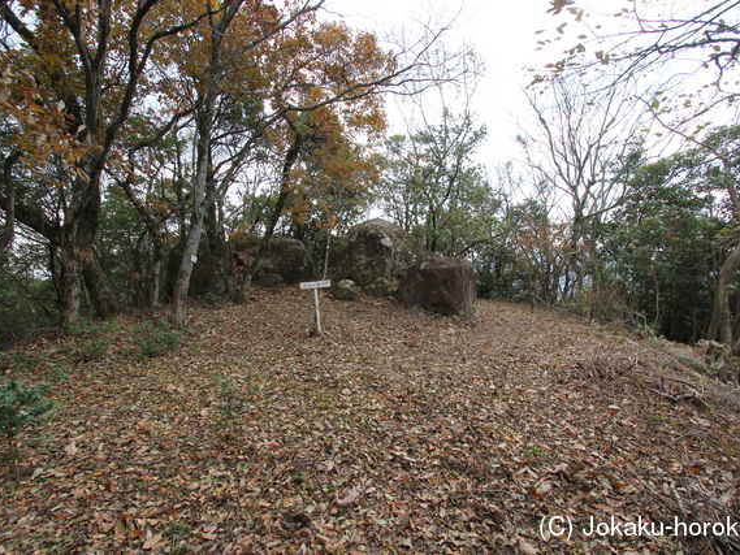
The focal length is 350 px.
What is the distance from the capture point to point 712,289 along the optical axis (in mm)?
10154

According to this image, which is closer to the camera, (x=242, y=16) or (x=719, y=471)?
(x=719, y=471)

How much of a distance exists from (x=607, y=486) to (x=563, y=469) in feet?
1.03

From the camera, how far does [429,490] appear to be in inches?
108

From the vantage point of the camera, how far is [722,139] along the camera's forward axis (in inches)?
180

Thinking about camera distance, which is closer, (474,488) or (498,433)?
(474,488)

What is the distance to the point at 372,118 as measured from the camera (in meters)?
8.72

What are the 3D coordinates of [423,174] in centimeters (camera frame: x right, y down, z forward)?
(194, -376, 1267)

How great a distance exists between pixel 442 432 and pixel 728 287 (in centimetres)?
904

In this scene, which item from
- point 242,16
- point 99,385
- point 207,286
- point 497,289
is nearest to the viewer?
point 99,385

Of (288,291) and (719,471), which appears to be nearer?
(719,471)

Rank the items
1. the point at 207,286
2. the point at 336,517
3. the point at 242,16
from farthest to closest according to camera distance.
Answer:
the point at 207,286
the point at 242,16
the point at 336,517

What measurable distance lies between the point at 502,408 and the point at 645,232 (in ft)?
31.2

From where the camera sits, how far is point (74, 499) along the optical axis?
2.41 m

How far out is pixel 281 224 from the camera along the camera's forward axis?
48.4ft

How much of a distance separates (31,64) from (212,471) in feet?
23.2

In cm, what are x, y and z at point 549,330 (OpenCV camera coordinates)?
(439, 131, 850)

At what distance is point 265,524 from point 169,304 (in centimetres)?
861

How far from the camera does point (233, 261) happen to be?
379 inches

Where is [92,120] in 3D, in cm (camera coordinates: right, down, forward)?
(-424, -240, 524)

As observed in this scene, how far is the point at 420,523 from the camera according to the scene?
7.99ft

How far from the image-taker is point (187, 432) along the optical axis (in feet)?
10.9

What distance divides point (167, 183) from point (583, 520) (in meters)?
11.8
